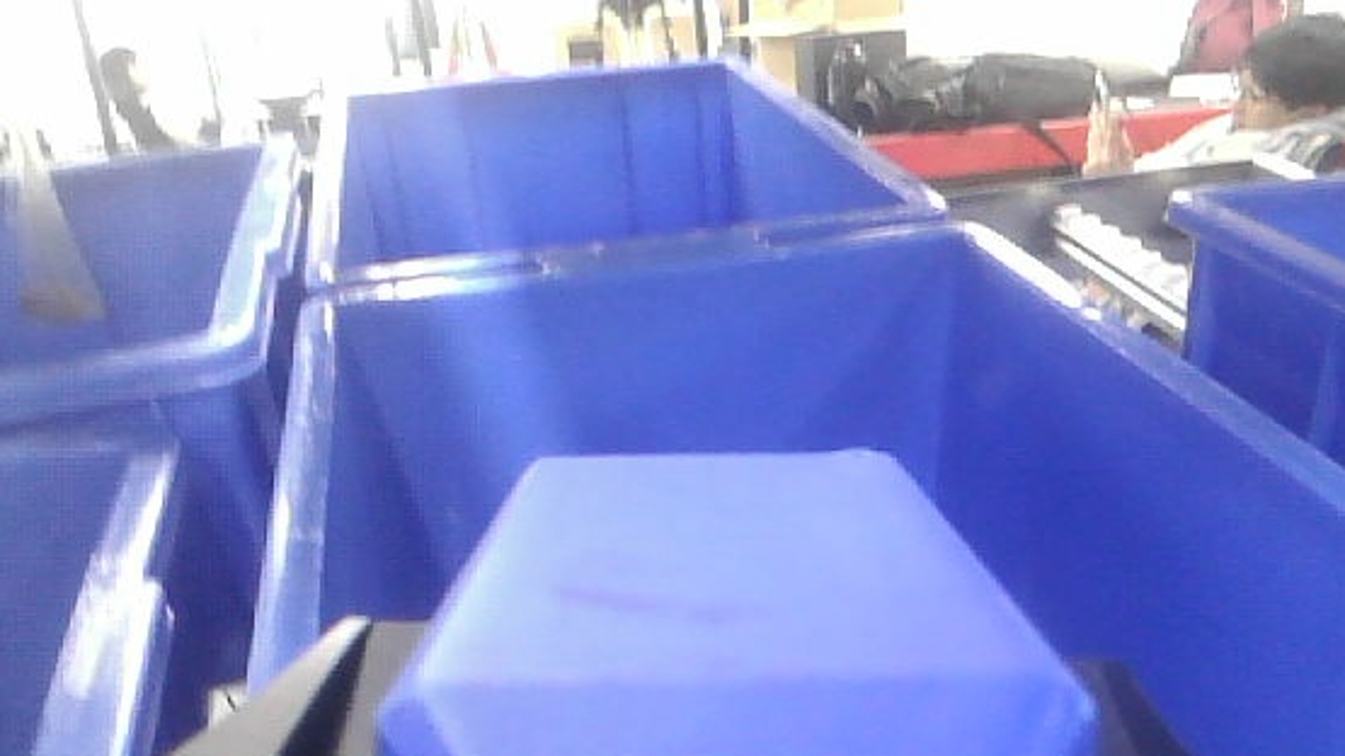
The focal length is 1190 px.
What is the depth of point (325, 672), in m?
0.10
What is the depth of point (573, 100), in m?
1.03
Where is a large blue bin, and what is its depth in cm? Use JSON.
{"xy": [510, 168], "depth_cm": 103.5}
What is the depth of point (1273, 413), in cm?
61.2
